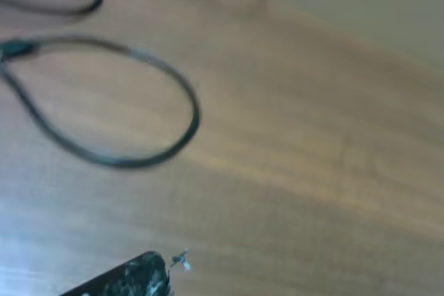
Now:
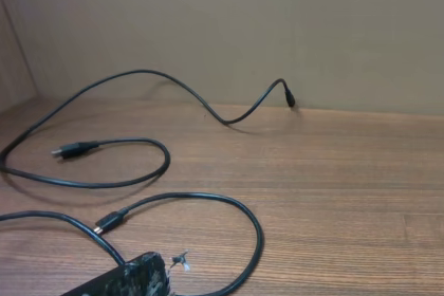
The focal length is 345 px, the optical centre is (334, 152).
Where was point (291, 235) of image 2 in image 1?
[230, 124]
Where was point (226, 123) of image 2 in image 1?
out of view
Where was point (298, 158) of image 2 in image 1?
[254, 49]
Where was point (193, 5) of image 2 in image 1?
out of view
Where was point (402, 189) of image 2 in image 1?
[349, 113]
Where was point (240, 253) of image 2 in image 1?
[169, 126]
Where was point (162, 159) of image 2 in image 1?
out of view
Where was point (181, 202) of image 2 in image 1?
[113, 54]
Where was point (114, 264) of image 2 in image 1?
[19, 98]
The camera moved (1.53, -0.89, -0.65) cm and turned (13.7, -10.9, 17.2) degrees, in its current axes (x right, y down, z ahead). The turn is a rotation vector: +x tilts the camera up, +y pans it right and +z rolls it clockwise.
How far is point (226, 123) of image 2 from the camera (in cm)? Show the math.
In image 1: out of view, so can't triangulate
Estimated depth ≈ 55.4 cm
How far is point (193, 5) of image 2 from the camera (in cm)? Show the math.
In image 1: out of view, so can't triangulate
Estimated depth ≈ 54.8 cm
